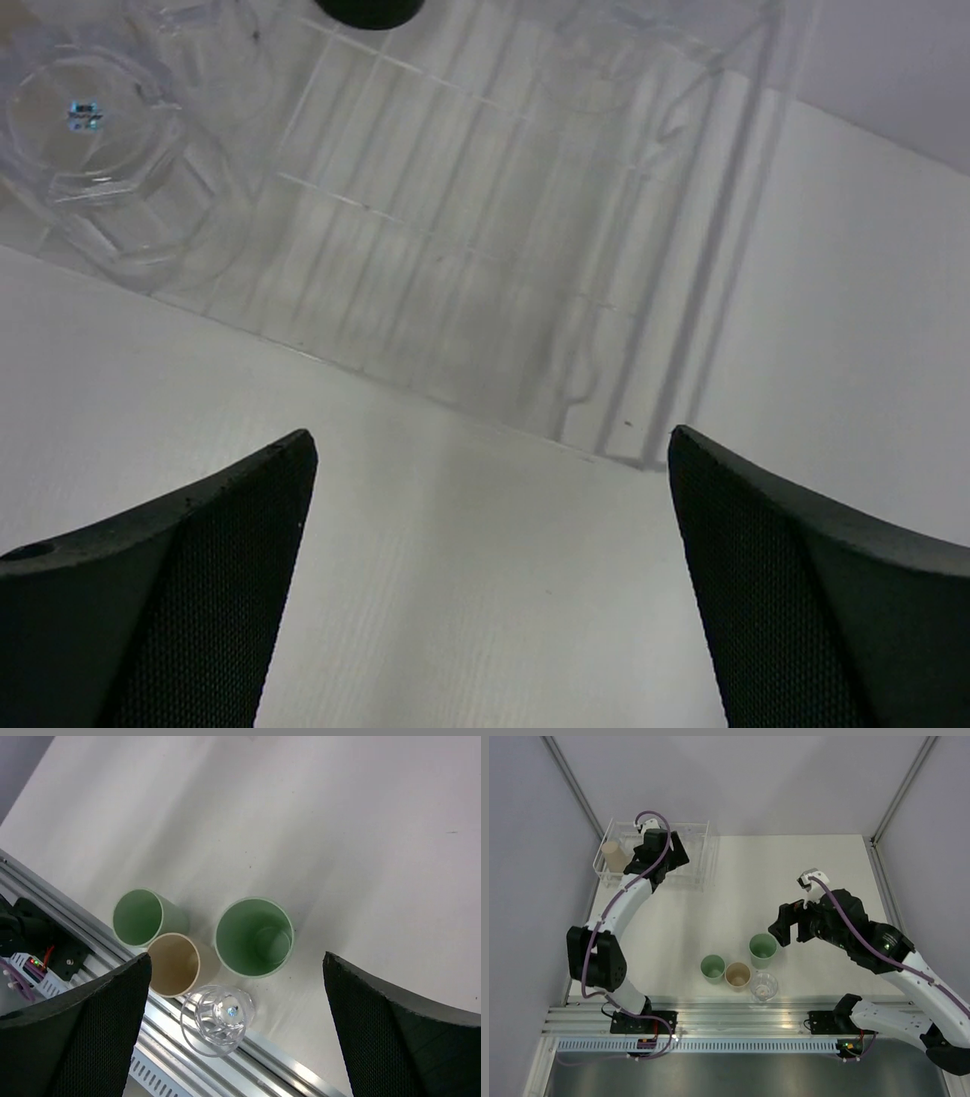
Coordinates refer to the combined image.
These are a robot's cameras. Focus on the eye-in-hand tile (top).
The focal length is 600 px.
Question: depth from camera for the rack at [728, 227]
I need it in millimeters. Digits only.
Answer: 412

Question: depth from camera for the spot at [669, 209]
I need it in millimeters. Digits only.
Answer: 402

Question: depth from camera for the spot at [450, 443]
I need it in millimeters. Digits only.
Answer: 353

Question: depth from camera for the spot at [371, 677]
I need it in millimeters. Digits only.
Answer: 329

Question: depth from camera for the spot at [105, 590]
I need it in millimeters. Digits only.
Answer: 74

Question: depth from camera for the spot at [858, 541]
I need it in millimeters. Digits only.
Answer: 77

